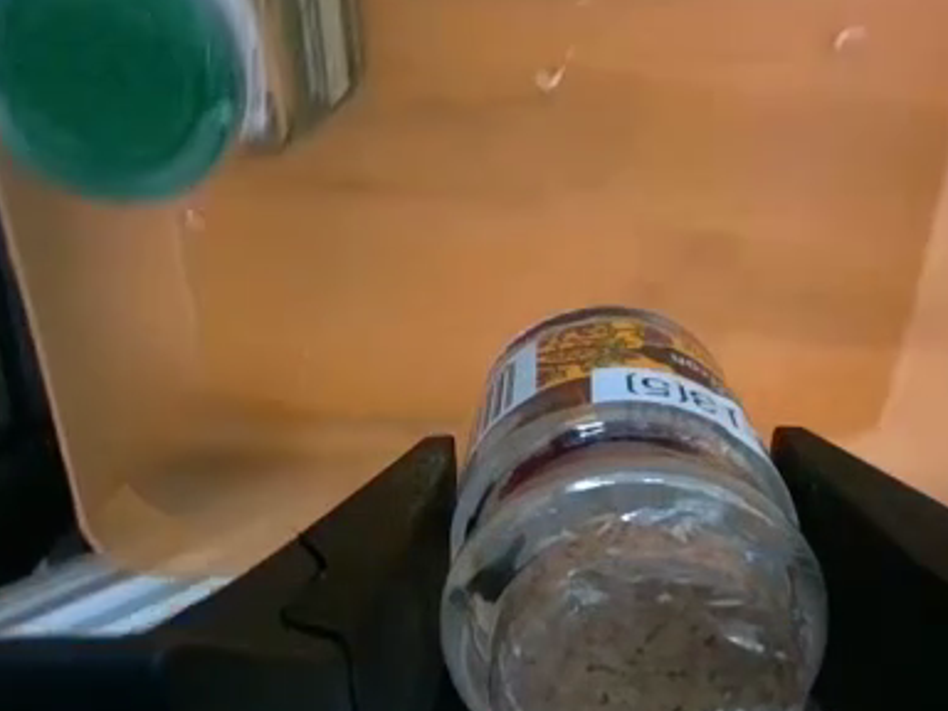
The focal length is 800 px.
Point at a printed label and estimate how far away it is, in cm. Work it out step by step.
Pixel: (620, 383)
Edge pixels: (592, 374), (746, 421)
Apparent size = sqrt((746 - 592)^2 + (421 - 374)^2) = 161 px
Physical size: about 1.9 cm
Depth = focal length * physical size / apparent size = 800 * 1.9 / 161 = 9.4 cm
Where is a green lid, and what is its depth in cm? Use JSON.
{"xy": [99, 50], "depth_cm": 12.1}
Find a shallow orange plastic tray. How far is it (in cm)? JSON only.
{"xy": [764, 104], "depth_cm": 22.8}
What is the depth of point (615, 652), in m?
0.071
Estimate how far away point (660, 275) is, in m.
0.252
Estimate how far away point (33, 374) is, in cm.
25.5
